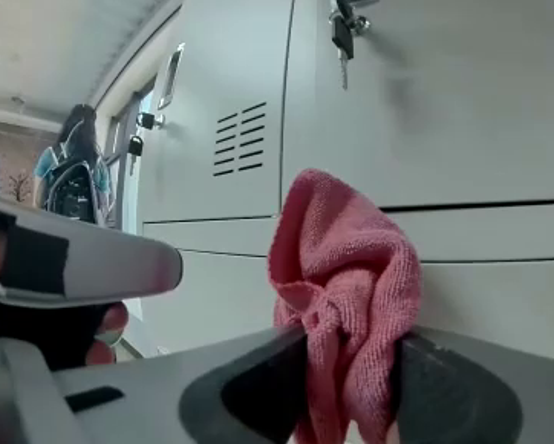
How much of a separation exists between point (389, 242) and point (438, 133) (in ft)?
0.25

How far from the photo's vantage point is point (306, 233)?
0.11 meters

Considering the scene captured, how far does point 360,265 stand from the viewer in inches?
3.84

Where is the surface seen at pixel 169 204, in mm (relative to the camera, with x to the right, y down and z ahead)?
(-135, -21, 293)

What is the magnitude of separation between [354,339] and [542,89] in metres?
0.17

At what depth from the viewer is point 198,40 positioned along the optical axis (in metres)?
0.28

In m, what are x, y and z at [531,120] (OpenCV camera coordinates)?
(0.132, -0.057, 0.068)

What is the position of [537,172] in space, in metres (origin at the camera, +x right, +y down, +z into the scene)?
(0.132, -0.026, 0.068)

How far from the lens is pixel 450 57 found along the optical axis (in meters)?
0.10

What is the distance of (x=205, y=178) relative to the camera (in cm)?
24.2

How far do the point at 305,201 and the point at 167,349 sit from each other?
33.3 cm

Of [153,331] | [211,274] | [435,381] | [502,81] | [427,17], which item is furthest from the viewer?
[153,331]

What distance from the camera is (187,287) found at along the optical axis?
10.49 inches

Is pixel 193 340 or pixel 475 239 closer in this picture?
pixel 475 239

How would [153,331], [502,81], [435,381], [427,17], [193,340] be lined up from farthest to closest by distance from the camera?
[153,331]
[193,340]
[427,17]
[502,81]
[435,381]

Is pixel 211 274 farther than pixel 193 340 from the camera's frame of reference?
No

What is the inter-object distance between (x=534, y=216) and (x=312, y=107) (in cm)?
16.2

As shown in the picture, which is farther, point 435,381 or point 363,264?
point 363,264

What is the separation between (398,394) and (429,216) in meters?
0.09

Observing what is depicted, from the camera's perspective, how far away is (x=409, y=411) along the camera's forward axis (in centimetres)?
6.9

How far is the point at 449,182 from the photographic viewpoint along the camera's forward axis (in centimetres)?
10.1

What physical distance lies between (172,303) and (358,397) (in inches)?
10.76

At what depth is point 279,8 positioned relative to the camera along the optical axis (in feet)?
0.62
